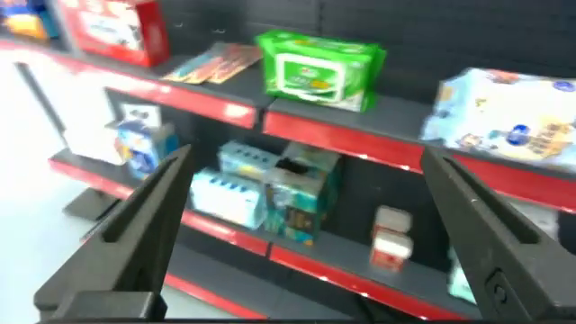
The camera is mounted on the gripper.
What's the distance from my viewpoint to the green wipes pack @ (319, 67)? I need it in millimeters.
roughly 469 millimeters
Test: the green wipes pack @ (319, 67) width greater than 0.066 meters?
yes
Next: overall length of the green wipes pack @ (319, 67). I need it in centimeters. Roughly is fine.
roughly 19 centimeters
